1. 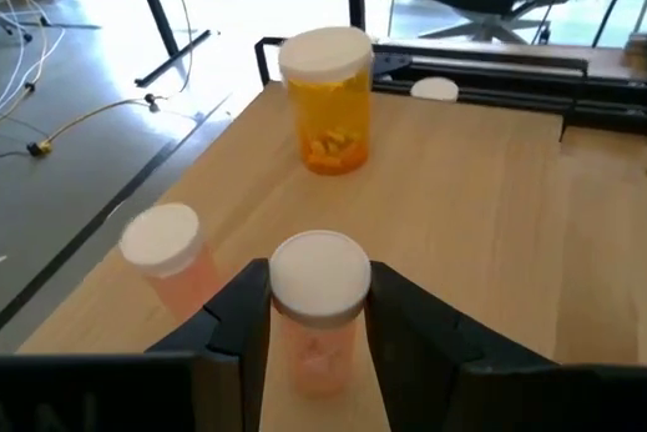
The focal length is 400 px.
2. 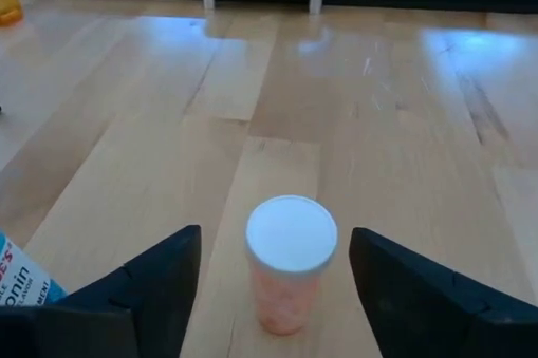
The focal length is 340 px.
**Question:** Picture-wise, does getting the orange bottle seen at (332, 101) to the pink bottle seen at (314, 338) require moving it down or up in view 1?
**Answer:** down

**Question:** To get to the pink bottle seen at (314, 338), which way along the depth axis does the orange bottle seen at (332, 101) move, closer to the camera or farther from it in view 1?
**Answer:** closer

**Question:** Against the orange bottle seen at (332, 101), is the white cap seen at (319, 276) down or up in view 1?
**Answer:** down

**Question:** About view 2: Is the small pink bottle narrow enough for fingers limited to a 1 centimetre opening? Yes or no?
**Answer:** No

